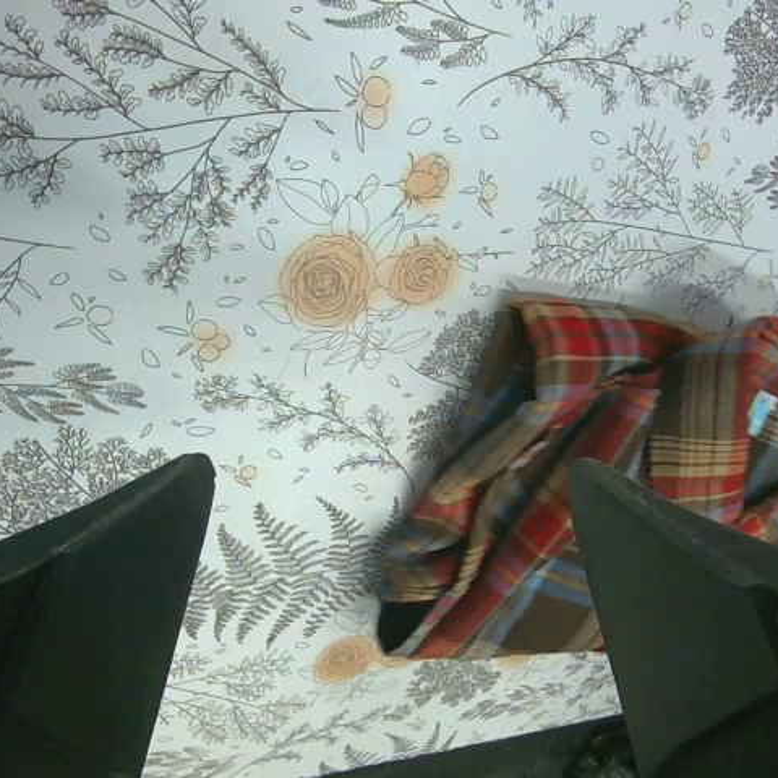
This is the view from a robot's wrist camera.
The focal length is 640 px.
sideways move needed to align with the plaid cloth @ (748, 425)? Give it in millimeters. right 172
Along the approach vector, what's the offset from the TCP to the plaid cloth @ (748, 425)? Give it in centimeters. 10.3
